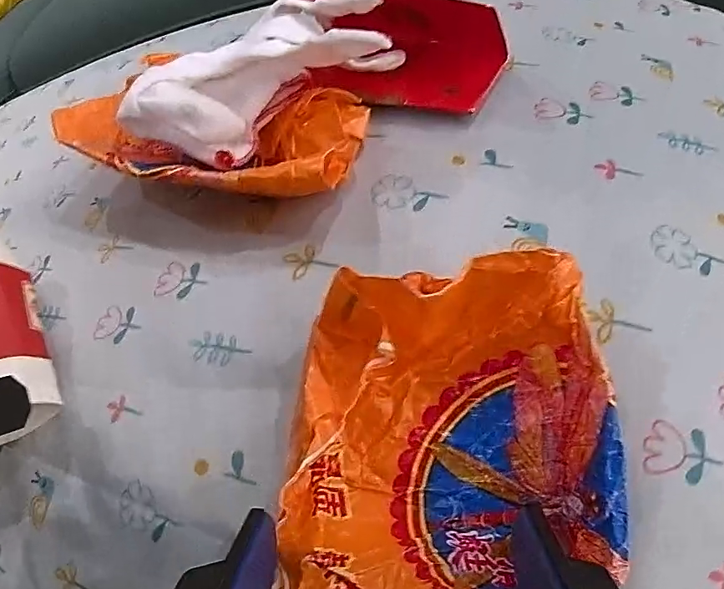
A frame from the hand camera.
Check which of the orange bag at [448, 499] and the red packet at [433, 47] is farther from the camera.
the red packet
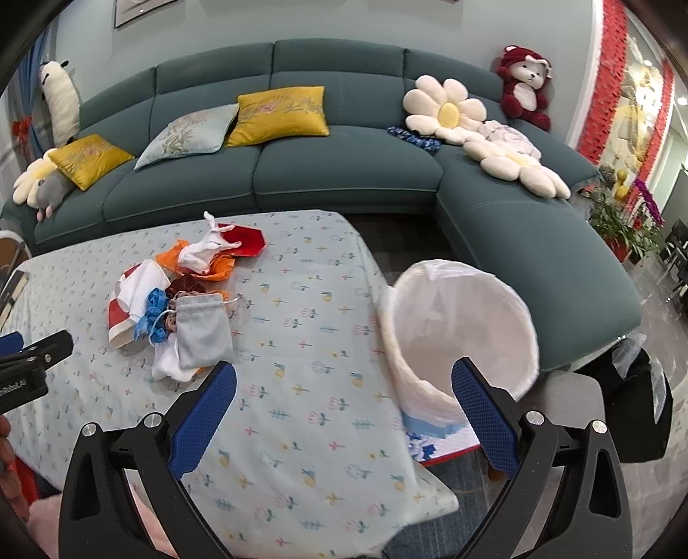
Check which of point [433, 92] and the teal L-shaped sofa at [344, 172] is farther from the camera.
point [433, 92]
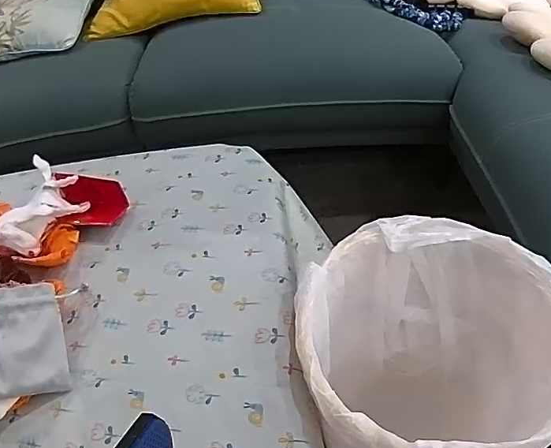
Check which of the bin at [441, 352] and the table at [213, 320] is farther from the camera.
the bin
